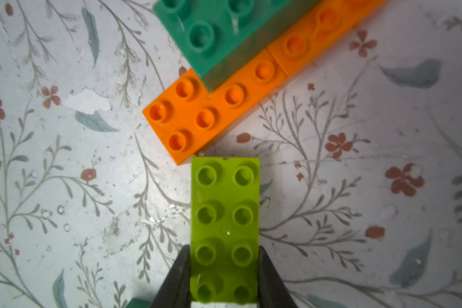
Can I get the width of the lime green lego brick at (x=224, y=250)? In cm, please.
3.0 cm
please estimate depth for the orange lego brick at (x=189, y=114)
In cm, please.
8.7 cm
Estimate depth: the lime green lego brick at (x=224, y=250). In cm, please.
8.0 cm
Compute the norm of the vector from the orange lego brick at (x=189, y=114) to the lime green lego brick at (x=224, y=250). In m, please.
0.062 m
